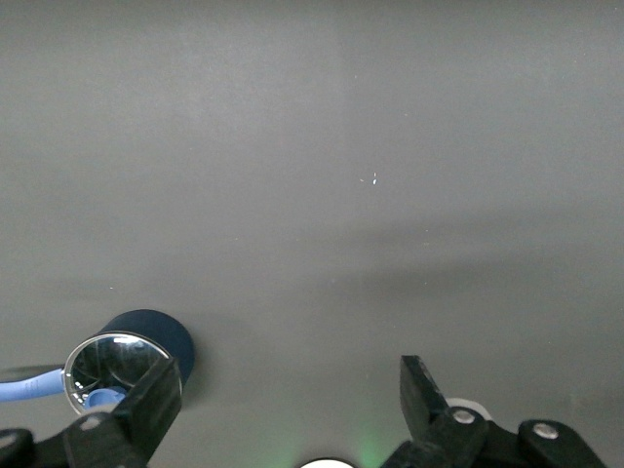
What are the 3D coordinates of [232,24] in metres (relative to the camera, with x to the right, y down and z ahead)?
(-0.111, -0.287, 0.505)

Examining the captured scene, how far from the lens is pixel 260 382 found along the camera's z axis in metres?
0.650

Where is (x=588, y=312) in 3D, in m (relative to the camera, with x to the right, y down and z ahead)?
(0.451, 0.123, 0.619)

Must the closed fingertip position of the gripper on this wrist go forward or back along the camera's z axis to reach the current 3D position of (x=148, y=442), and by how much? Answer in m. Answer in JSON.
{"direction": "back", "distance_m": 0.039}

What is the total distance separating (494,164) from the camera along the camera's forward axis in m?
0.556

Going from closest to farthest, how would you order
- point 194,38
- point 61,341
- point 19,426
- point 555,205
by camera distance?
point 194,38 < point 555,205 < point 61,341 < point 19,426

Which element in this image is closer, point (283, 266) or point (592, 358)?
point (283, 266)

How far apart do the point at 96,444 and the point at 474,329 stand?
0.627 m

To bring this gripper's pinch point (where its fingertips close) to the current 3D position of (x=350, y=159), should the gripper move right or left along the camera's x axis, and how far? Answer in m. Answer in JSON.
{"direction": "right", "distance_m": 0.062}

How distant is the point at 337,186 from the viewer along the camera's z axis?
0.563m

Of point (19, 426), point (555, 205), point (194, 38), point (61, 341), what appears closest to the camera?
point (194, 38)

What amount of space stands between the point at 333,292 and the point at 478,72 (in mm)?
384

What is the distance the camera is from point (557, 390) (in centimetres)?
65.7

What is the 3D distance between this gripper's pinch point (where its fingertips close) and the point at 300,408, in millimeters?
554

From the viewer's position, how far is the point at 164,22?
0.504 m

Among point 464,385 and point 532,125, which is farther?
point 464,385

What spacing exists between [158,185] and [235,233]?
0.438ft

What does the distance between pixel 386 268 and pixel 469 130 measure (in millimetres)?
238

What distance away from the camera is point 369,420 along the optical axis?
0.671 metres

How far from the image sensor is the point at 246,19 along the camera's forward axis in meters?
0.503

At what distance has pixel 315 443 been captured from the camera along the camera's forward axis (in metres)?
0.684

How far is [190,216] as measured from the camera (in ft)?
1.882

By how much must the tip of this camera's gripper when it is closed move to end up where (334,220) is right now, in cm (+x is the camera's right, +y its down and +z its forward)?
(4.0, -8.9, 41.2)

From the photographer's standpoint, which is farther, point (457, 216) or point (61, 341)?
point (61, 341)

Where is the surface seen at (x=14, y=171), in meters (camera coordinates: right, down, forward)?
(-0.446, -0.099, 0.554)

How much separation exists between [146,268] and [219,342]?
169 millimetres

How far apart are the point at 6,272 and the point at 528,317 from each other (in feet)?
2.784
